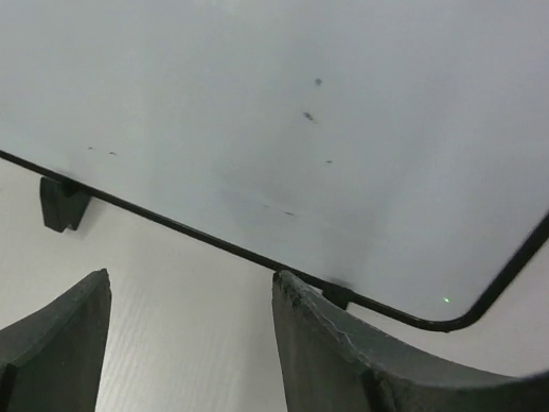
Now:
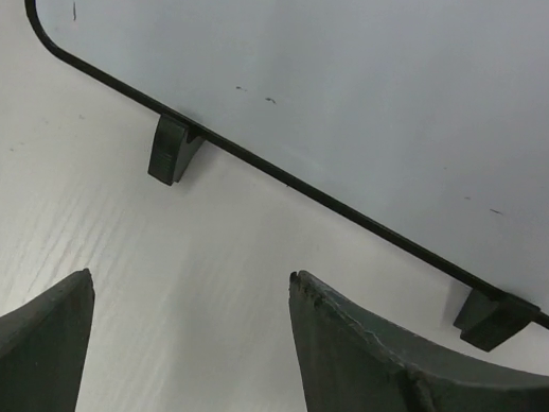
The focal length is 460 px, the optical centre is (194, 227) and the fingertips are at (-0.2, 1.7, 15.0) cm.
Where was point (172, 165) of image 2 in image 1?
[58, 215]
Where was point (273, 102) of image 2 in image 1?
[120, 154]
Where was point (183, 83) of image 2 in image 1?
[60, 145]
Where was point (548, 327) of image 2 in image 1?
[364, 305]
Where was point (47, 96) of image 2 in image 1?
out of view
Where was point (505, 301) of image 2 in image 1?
[324, 287]
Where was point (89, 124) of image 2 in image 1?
[4, 197]
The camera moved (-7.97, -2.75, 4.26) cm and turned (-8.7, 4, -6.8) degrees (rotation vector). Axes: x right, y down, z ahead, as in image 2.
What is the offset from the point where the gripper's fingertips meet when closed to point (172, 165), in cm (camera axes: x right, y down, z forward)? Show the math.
Same point in image 1: (58, 215)
Lens distortion: small
Without the rotation = (58, 215) rotated by (8.7, -4, 6.8) degrees = (26, 124)
Parallax in x = 26 - 172 = -146 px
Pixels from centre = 26 - 194 = -168 px
Depth = (focal length · move right - pixels from centre · move ahead) / parallax = (460 · (-7.97) - (-168) · 4.26) / (-146) = (-3666.2 - (-715.68)) / (-146) = -2950.52 / (-146) = 20.2 cm
Right of the camera = (x - centre x) · depth / focal length = (172 - 194) · 20.2 / 460 = -1.0 cm
Down from the camera = (y - centre y) · depth / focal length = (165 - 227) · 20.2 / 460 = -2.7 cm
Offset = (right, down, depth) - fingertips = (-1.0, -2.7, 20.2) - (-0.2, 1.7, 15.0) = (-0.8, -4.4, 5.2) cm
Between the fingers? no
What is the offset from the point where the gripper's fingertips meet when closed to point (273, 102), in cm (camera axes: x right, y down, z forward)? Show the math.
Same point in image 1: (120, 154)
Lens distortion: small
Without the rotation = (120, 154) rotated by (8.7, -4, 6.8) degrees = (97, 68)
Parallax in x = 97 - 273 = -176 px
Pixels from centre = 97 - 194 = -97 px
Depth = (focal length · move right - pixels from centre · move ahead) / parallax = (460 · (-7.97) - (-97) · 4.26) / (-176) = (-3666.2 - (-413.22)) / (-176) = -3252.98 / (-176) = 18.5 cm
Right of the camera = (x - centre x) · depth / focal length = (273 - 194) · 18.5 / 460 = 3.2 cm
Down from the camera = (y - centre y) · depth / focal length = (102 - 227) · 18.5 / 460 = -5.0 cm
Offset = (right, down, depth) - fingertips = (3.2, -5.0, 18.5) - (-0.2, 1.7, 15.0) = (3.4, -6.7, 3.5) cm
Between the fingers? no
